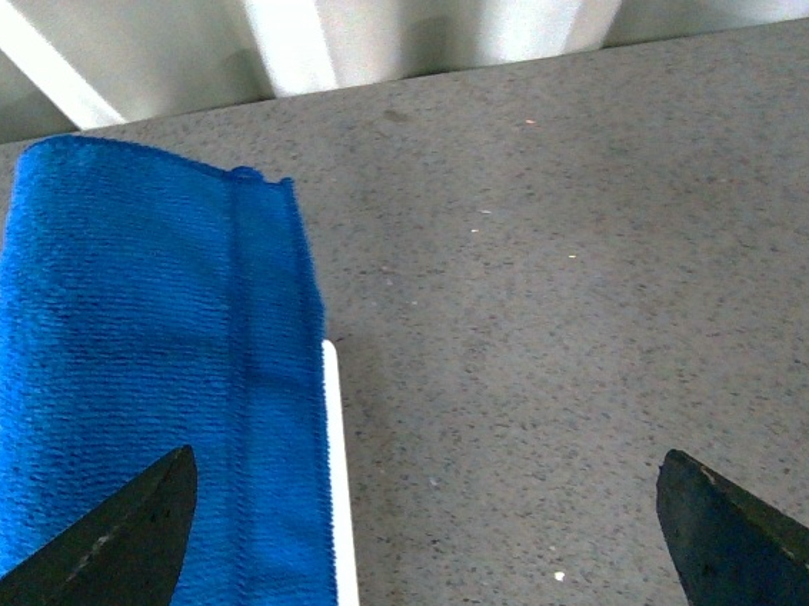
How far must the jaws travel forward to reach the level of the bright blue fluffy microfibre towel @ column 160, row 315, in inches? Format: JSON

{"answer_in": 3.5}

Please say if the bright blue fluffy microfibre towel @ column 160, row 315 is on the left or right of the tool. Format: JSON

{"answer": "left"}

